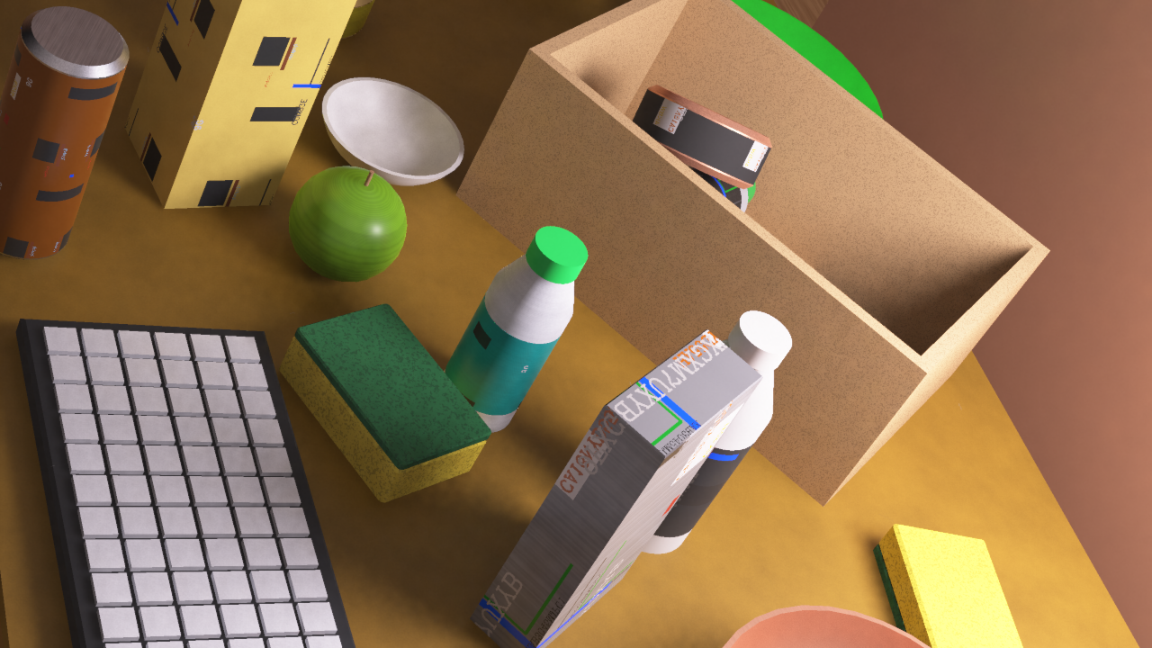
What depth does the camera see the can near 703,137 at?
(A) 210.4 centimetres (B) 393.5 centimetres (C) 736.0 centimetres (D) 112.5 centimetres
(D) 112.5 centimetres
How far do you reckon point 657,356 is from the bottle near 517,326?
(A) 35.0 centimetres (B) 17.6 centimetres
(B) 17.6 centimetres
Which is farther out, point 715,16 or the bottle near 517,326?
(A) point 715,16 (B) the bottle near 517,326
(A) point 715,16
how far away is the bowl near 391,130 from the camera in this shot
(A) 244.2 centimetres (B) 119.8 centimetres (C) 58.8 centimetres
(B) 119.8 centimetres
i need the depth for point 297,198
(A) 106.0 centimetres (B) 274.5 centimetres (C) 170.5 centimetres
(A) 106.0 centimetres
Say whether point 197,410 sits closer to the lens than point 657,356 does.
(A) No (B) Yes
(B) Yes
